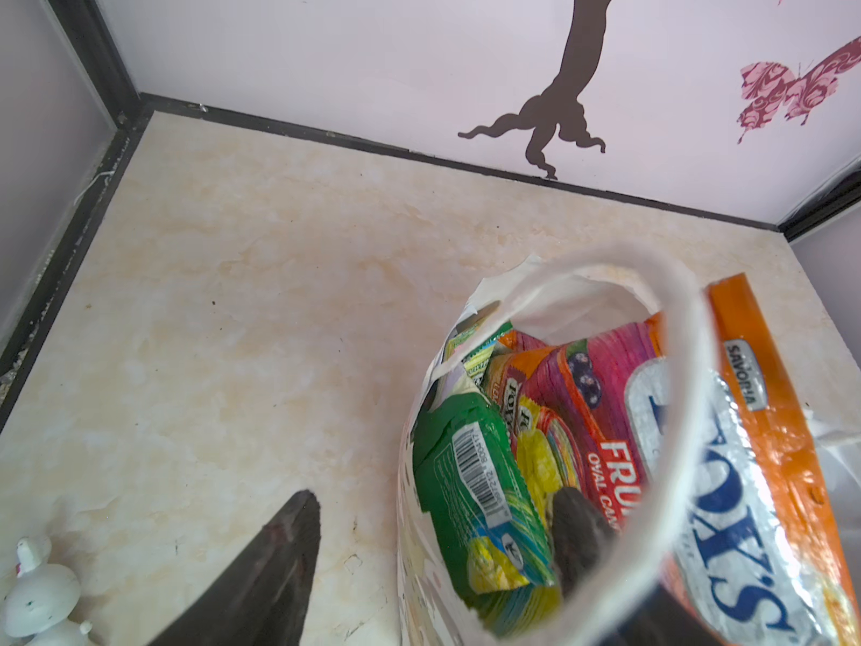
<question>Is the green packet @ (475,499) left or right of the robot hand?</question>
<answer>right</answer>
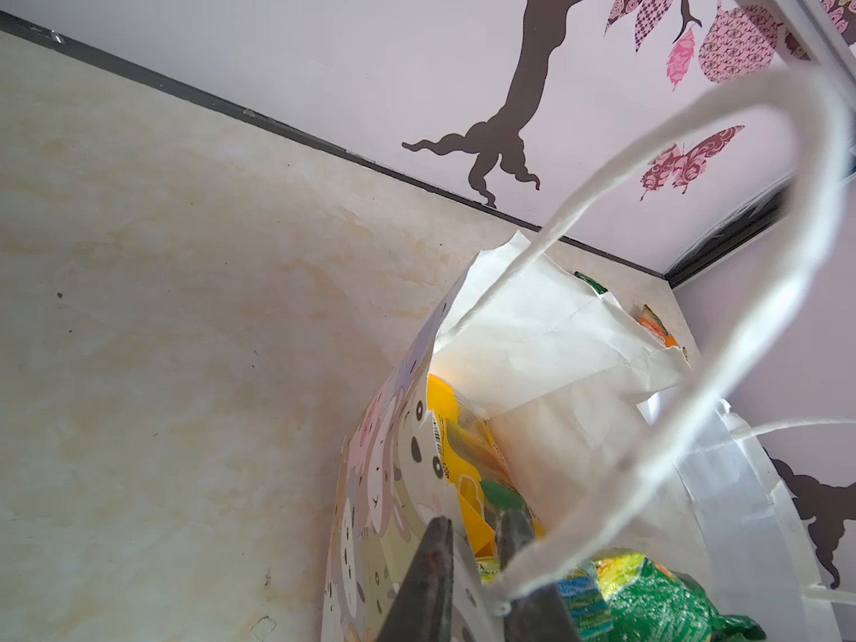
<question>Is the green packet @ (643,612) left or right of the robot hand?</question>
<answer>right</answer>
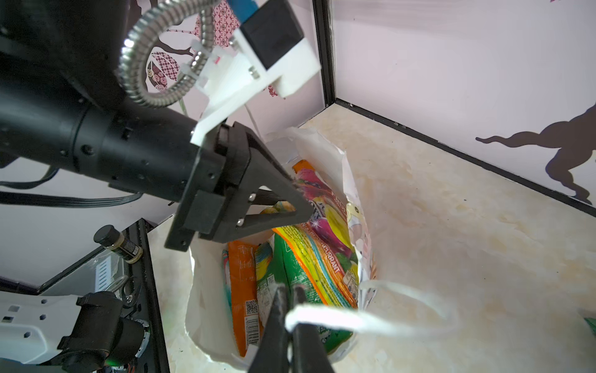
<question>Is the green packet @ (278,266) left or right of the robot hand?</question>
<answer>left</answer>
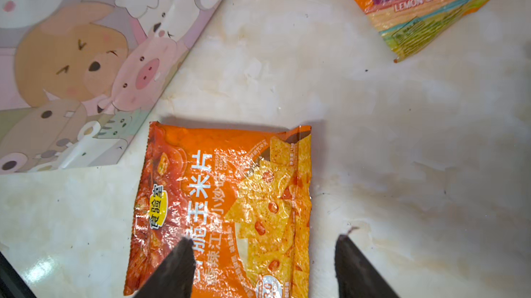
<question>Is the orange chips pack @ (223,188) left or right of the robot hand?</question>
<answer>left</answer>
